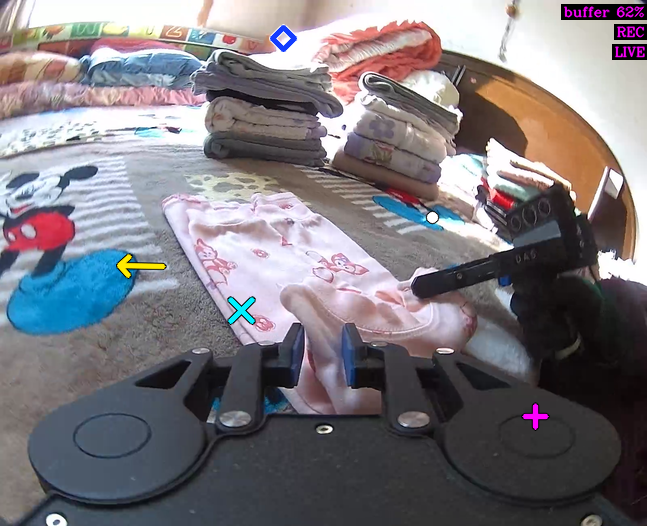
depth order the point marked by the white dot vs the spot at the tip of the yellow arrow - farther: the point marked by the white dot
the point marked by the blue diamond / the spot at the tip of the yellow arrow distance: 80.6 inches
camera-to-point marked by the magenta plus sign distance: 2.1 inches
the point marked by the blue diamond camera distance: 62.8 inches
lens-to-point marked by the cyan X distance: 7.3 inches
